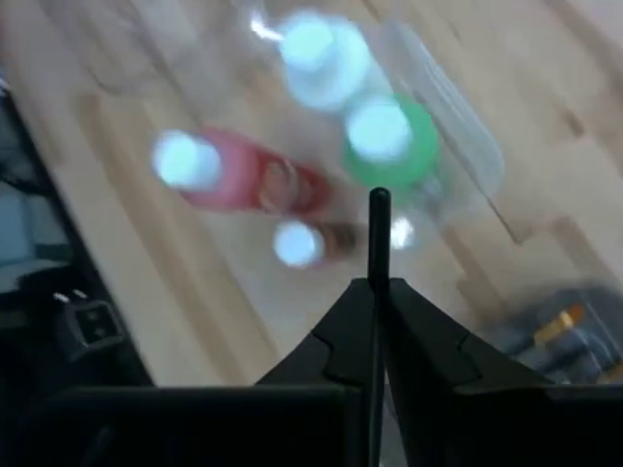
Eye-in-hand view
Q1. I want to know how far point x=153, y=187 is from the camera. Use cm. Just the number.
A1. 44.0

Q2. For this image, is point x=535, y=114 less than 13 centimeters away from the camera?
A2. no

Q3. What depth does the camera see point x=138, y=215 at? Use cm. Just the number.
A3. 44.6

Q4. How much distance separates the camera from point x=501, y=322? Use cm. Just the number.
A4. 31.7

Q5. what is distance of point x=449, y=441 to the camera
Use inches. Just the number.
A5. 2.3

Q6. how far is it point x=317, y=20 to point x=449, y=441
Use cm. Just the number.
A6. 19.1

